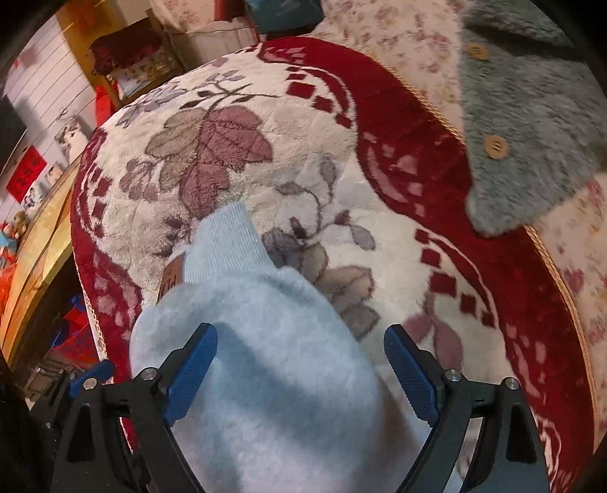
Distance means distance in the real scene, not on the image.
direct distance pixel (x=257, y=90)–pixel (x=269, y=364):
284 millimetres
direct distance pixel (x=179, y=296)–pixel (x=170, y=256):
138 millimetres
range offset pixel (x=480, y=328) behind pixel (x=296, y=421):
68 millimetres
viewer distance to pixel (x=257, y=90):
222 millimetres
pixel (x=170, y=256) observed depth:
225 millimetres
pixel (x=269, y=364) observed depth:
101 millimetres
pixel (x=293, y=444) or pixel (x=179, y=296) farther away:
pixel (x=179, y=296)
